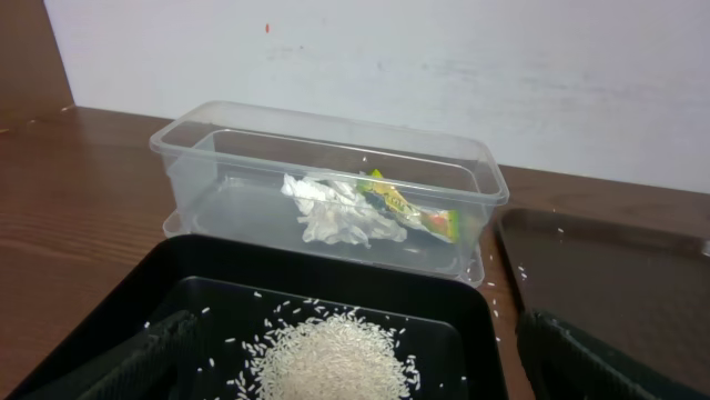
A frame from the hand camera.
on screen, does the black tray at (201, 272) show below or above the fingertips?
above
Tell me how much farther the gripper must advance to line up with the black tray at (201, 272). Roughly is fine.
7 inches
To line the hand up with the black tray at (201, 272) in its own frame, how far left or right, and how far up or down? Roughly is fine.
left 5 inches, then down 5 inches
